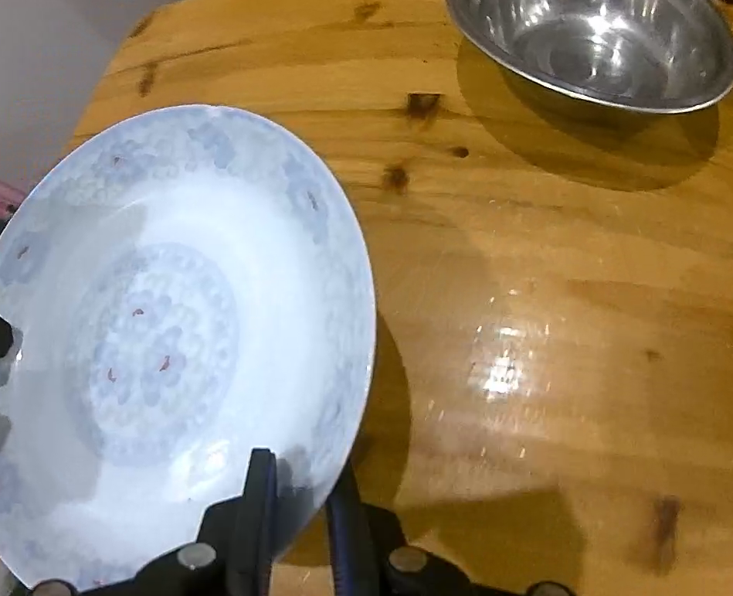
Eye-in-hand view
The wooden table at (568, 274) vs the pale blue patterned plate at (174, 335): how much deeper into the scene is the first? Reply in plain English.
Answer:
Subtracting the depth of the pale blue patterned plate at (174, 335) from that of the wooden table at (568, 274) gives 4.4 cm.
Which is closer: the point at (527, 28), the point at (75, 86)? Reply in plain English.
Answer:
Checking the point at (527, 28) against the point at (75, 86), the one with less depth is the point at (527, 28).
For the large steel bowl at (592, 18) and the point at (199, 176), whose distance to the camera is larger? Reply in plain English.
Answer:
Of the large steel bowl at (592, 18) and the point at (199, 176), the one sitting further away is the large steel bowl at (592, 18).
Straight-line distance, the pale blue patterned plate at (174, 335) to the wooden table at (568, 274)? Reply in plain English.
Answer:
The actual distance between the pale blue patterned plate at (174, 335) and the wooden table at (568, 274) is close to 16.1 cm.
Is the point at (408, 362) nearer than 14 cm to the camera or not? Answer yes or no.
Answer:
No
